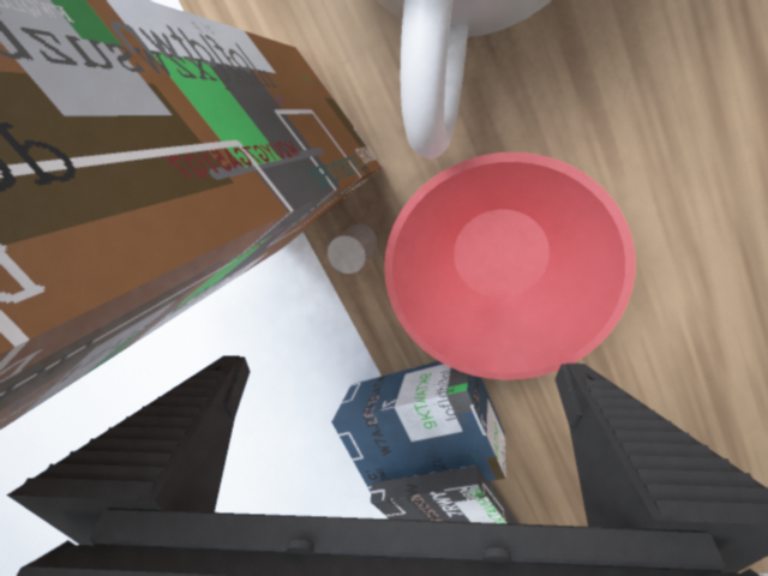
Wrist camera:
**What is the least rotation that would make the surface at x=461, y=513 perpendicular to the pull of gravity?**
~20 degrees

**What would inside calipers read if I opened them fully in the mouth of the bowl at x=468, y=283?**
~7.9 centimetres

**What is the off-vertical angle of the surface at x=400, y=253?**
~36 degrees

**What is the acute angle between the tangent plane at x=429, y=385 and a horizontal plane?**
~90 degrees

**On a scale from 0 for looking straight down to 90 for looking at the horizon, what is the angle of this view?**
~26 degrees

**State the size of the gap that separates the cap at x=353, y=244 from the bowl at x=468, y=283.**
~1.3 centimetres

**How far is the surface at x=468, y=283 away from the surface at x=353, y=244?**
~5.2 centimetres

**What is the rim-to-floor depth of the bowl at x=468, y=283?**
~2.6 centimetres

